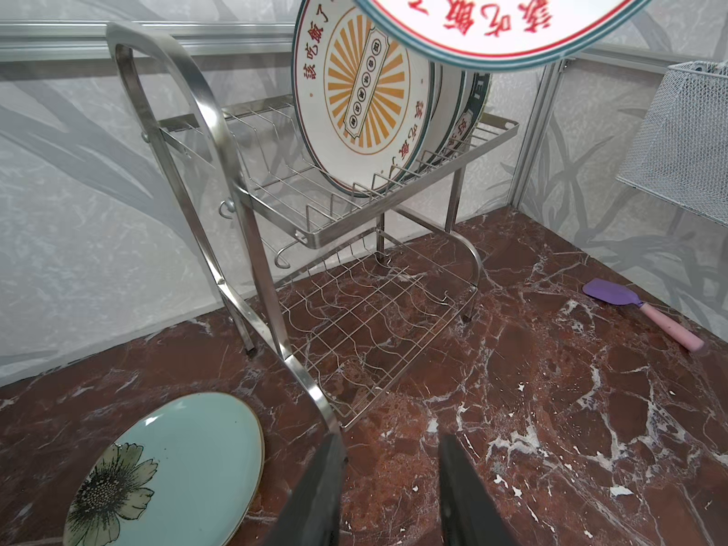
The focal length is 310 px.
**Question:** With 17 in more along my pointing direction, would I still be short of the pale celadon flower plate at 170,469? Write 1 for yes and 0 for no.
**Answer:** 0

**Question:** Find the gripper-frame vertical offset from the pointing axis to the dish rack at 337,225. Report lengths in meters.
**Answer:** Up: 0.025 m

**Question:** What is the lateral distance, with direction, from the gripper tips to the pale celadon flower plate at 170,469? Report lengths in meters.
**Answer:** Left: 0.276 m

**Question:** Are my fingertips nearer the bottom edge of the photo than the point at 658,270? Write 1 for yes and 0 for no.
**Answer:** 1

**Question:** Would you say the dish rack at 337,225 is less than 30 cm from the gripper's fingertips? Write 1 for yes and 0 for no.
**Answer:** 1

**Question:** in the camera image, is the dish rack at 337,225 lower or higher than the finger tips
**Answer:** Higher

